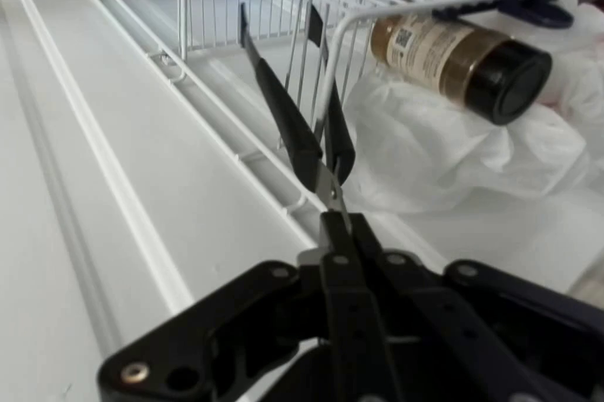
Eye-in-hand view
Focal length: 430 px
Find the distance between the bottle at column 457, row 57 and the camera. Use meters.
0.246 m
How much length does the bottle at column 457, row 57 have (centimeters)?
10.8 cm
